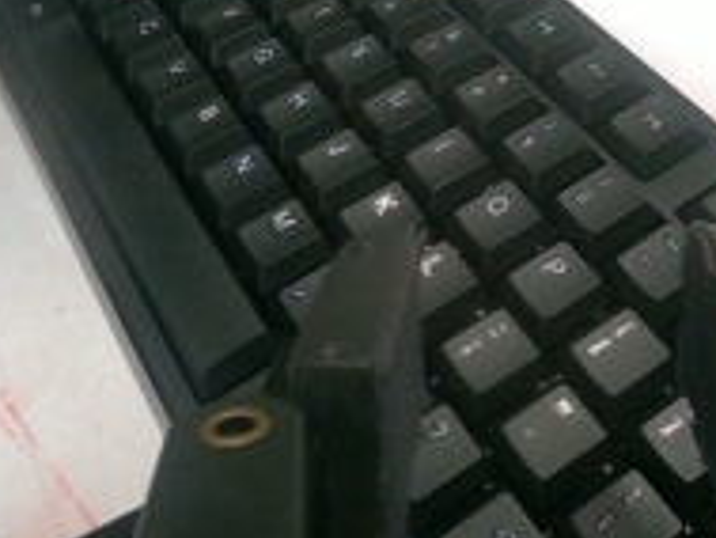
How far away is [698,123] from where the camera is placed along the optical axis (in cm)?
17.1

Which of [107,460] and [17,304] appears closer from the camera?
[107,460]

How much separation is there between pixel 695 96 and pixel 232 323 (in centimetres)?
12.8

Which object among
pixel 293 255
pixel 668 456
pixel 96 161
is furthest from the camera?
pixel 96 161

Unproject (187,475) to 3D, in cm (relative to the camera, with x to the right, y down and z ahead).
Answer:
(-1.3, 1.6, 6.7)

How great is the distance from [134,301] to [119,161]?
37 millimetres

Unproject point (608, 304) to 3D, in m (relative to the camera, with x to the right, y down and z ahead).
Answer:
(0.048, 0.007, 0.152)

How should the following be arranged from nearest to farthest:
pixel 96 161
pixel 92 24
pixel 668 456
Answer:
pixel 668 456, pixel 96 161, pixel 92 24

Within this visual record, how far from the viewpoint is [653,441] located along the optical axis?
0.13m

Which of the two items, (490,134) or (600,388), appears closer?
(600,388)

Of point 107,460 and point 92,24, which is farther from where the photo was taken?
point 92,24

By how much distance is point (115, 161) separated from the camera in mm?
195

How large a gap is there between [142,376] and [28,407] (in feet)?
0.08

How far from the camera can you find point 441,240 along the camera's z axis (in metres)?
0.17

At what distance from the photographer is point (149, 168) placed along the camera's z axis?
0.19 meters

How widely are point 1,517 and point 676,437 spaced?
127mm

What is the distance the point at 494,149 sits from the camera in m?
0.18

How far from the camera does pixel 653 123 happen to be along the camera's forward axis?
16.9 centimetres

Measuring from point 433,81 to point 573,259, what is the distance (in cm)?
5.9

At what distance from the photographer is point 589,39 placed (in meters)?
0.19

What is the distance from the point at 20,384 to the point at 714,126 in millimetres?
158

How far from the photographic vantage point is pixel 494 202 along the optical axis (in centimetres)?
16.5

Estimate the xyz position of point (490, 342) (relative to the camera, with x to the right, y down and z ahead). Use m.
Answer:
(0.024, 0.013, 0.149)
